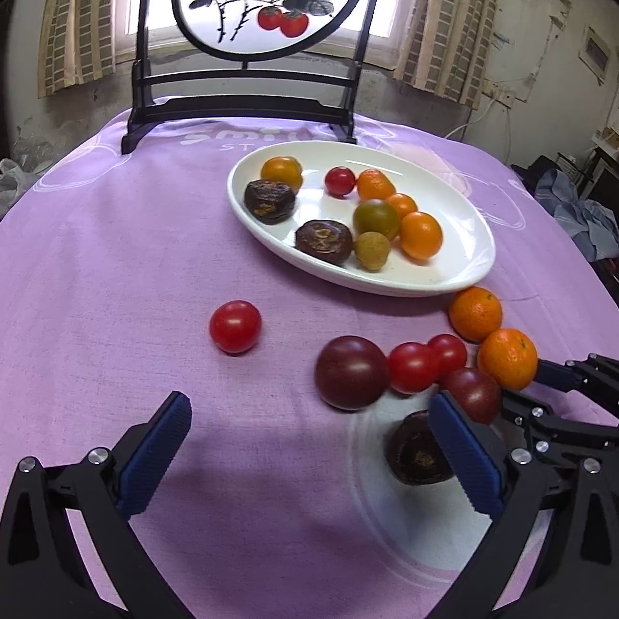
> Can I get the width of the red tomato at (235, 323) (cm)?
Best guess: 3.0 cm.
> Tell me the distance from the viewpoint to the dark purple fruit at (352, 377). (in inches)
Roughly 5.4 in from the viewpoint.
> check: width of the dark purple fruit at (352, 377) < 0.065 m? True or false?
True
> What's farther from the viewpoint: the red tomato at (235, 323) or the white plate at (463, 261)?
It would be the white plate.
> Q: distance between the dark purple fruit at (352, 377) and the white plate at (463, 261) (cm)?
Estimated: 17.6 cm.
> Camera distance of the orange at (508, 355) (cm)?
15.3 cm, roughly.
